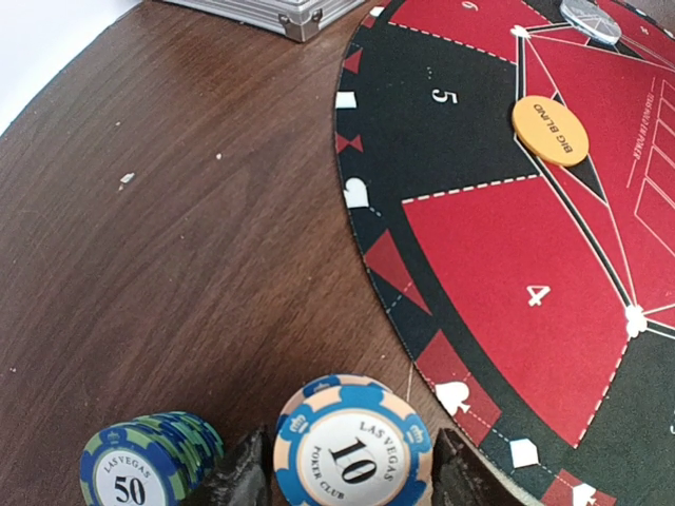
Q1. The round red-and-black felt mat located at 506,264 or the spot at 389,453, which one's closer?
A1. spot at 389,453

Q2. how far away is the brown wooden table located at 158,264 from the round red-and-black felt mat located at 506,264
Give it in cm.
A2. 15.7

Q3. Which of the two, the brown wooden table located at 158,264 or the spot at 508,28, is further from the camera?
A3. spot at 508,28

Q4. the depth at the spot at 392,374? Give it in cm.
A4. 13.4

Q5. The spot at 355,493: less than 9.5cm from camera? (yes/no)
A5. yes

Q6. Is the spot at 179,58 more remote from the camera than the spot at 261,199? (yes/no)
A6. yes

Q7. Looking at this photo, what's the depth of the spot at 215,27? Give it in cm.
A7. 20.4

